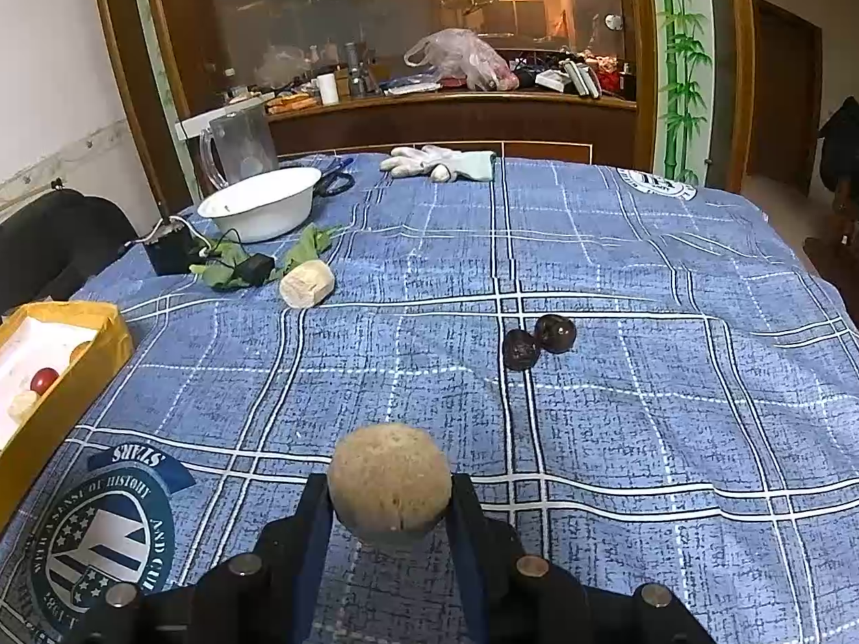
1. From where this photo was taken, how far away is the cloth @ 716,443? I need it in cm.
18.2
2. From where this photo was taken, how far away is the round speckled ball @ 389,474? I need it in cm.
10.2
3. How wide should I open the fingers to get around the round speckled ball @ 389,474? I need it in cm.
3.1
